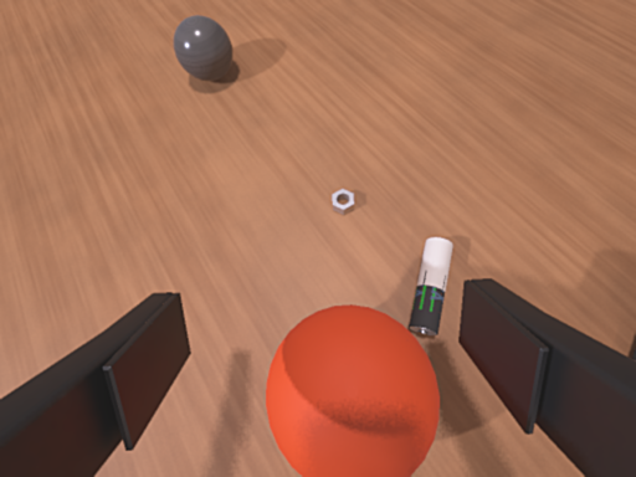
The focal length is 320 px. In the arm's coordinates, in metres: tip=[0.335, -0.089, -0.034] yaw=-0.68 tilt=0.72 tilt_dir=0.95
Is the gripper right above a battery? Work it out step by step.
Battery: pixel (431, 287)
Spot straight below the gripper: (325, 324)
Offset right in the picture ~ 0.053 m
Offset up in the picture ~ 0.024 m
Picture right, in the arm's axes = (cos(yaw), sin(yaw)) = (cos(-0.68), sin(-0.68)) = (0.778, -0.629)
Picture up, in the arm's axes = (-sin(yaw), cos(yaw)) = (0.629, 0.778)
Move = offset right * picture right + offset up * picture up = 0.053 * (0.778, -0.629) + 0.024 * (0.629, 0.778) = (0.056, -0.015) m
New position = tip + move = (0.335, -0.089) + (0.056, -0.015) = (0.391, -0.104) m
Length of the move = sqrt(0.056**2 + (-0.015)**2) = 0.058 m
Lined up (within 0.02 m)? 0.058 >= 0.02, so no
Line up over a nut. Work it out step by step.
Nut: pixel (340, 196)
Spot straight below the gripper: (325, 324)
Offset right in the picture ~ 0.011 m
Offset up in the picture ~ 0.088 m
Picture right, in the arm's axes = (cos(yaw), sin(yaw)) = (cos(-0.68), sin(-0.68)) = (0.778, -0.629)
Picture up, in the arm's axes = (-sin(yaw), cos(yaw)) = (0.629, 0.778)
Move = offset right * picture right + offset up * picture up = 0.011 * (0.778, -0.629) + 0.088 * (0.629, 0.778) = (0.064, 0.062) m
New position = tip + move = (0.335, -0.089) + (0.064, 0.062) = (0.399, -0.027) m
Length of the move = sqrt(0.064**2 + 0.062**2) = 0.089 m
Lined up already (within 0.02 m)? 0.089 >= 0.02, so no
